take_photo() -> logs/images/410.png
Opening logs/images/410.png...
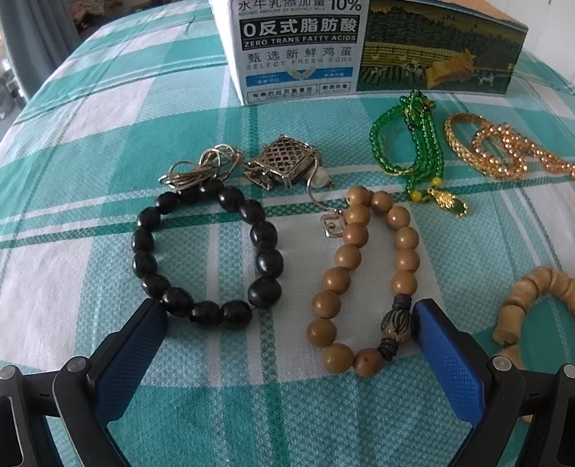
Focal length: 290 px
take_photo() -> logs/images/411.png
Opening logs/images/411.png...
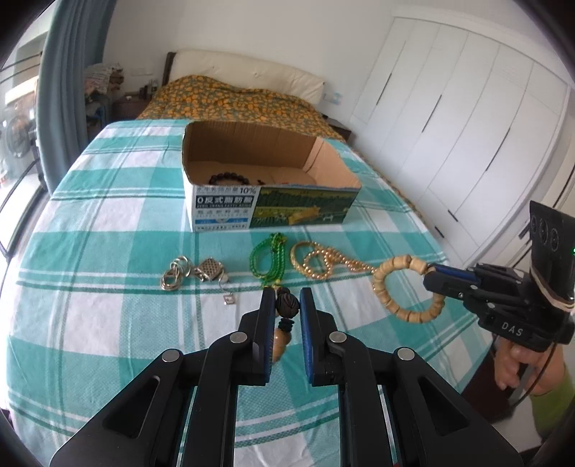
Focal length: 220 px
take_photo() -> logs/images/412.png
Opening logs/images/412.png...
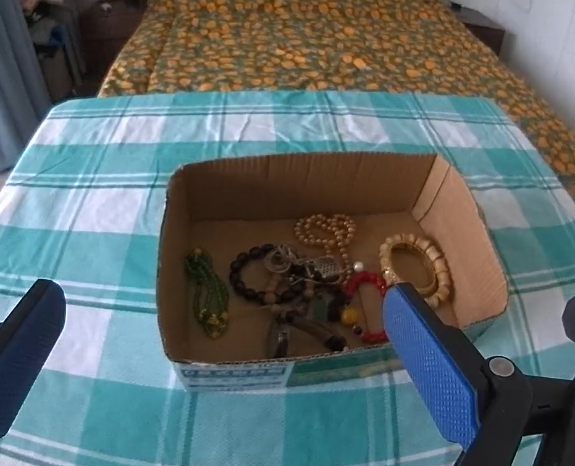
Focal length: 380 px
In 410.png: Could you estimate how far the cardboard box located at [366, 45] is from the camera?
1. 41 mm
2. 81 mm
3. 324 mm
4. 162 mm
4.

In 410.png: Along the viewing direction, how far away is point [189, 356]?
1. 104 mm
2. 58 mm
1.

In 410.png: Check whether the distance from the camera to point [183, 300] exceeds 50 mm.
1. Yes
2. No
1.

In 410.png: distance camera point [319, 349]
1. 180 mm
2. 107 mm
2.

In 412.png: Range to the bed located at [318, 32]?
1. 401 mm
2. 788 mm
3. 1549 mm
3.

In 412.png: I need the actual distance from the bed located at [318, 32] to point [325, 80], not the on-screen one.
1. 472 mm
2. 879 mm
1.

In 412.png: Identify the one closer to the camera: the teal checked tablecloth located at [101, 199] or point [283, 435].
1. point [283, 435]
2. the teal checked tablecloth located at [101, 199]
1.

